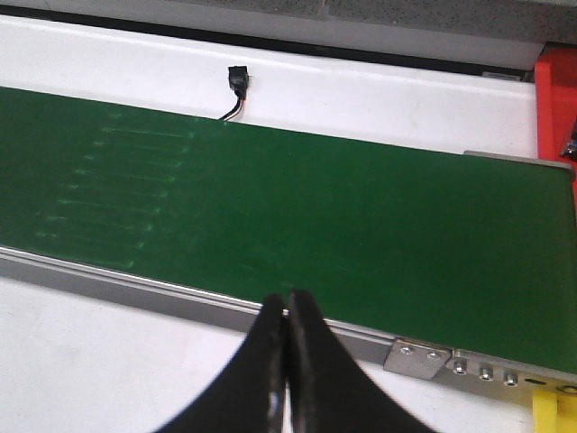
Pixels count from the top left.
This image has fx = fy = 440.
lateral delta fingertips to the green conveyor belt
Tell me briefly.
Best guess: 10.1 cm to the right.

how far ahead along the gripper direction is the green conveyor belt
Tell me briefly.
17.1 cm in the pointing direction.

